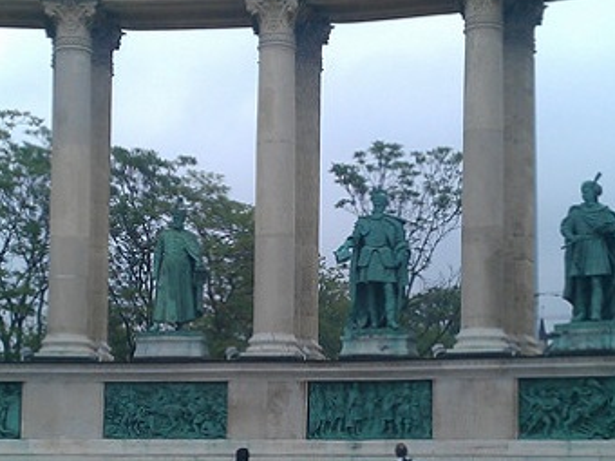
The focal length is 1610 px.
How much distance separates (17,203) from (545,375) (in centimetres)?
4302

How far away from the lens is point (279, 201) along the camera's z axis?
45504 millimetres

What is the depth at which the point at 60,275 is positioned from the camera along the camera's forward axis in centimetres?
4601

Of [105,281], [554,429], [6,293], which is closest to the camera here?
[554,429]

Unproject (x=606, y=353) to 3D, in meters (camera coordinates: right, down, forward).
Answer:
(7.63, 3.13, 41.11)

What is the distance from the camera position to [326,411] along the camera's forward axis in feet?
145

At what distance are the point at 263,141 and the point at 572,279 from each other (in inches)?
377

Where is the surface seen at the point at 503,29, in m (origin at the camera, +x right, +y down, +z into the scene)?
(5.48, -5.61, 45.11)

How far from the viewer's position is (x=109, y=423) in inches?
1781

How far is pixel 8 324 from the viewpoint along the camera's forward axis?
261 feet

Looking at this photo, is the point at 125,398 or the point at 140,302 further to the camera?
the point at 140,302

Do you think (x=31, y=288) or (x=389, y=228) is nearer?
(x=389, y=228)

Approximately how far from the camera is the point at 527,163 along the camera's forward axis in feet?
151

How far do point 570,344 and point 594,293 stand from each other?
156cm

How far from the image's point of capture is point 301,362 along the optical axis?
4447 cm

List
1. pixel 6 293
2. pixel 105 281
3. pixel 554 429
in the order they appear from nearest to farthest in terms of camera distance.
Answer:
pixel 554 429, pixel 105 281, pixel 6 293

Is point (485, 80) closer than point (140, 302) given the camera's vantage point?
Yes

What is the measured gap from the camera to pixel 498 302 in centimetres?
4369

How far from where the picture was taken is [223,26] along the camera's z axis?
48.8 m

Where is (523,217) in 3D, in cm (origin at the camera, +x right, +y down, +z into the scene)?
(614, -36, 4582)

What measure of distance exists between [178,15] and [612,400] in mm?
17444

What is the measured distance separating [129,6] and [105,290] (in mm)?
8660

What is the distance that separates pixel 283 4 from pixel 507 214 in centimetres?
873
